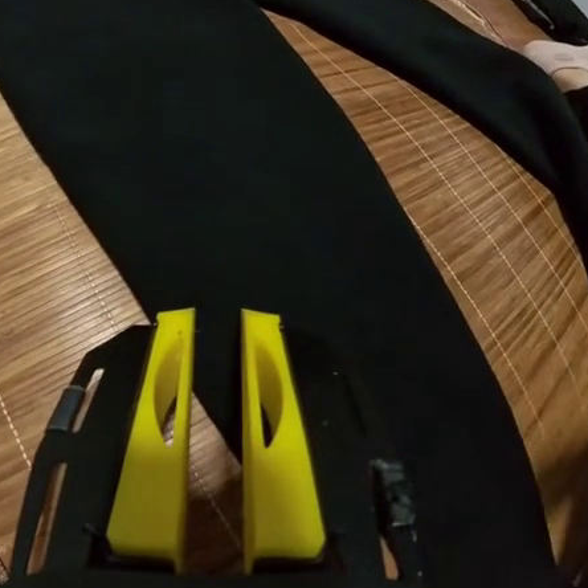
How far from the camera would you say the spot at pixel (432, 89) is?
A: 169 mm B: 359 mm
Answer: B
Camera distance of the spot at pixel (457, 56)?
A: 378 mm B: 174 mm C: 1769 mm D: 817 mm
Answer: A
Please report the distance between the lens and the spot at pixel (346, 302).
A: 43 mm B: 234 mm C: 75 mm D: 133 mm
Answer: B
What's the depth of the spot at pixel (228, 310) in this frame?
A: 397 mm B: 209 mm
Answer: B
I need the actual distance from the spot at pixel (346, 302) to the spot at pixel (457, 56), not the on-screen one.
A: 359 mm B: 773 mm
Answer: A
